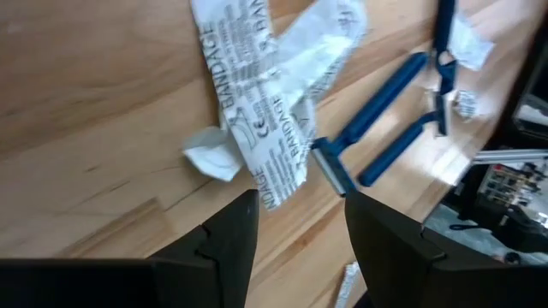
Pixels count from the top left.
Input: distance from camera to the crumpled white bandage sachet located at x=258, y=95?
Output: 9.7 cm
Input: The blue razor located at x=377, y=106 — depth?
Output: 16.1 cm
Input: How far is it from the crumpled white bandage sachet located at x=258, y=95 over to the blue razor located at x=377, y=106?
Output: 9.2 cm
